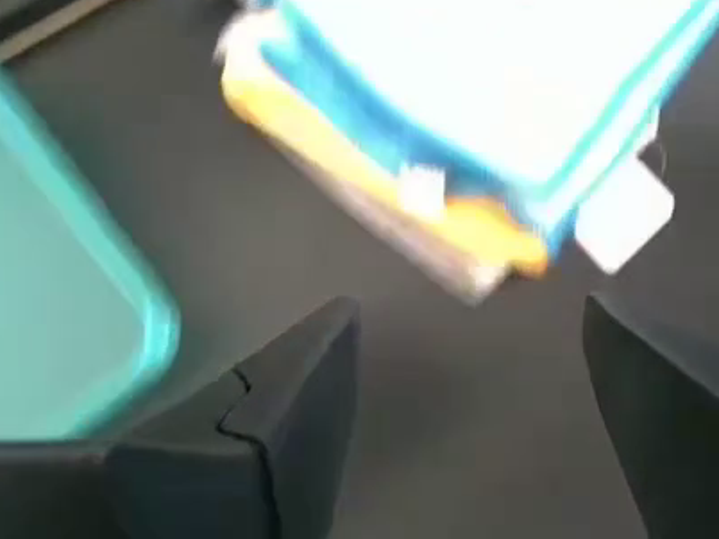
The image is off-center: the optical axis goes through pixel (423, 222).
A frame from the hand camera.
Where in 3D space is the blank-looking tag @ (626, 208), relative to the camera? Use the camera axes x forward, y left, z up and give the answer in centimetres. Answer: (29.2, -10.3, 0.7)
